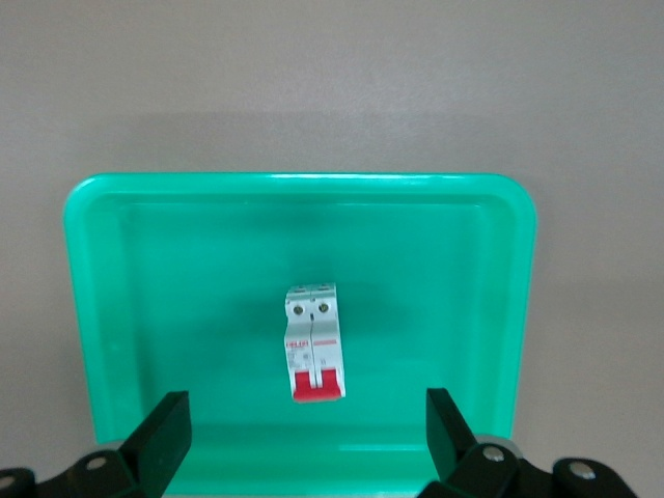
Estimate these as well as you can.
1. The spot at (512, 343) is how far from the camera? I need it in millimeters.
around 305 millimeters
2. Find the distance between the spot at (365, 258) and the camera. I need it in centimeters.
around 31.7 centimeters
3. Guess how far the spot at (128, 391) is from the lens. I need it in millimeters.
around 330 millimeters
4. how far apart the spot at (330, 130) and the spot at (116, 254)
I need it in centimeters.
around 19.1 centimeters
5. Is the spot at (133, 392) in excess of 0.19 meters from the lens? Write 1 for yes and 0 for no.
1
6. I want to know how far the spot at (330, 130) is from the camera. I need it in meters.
around 0.294 meters
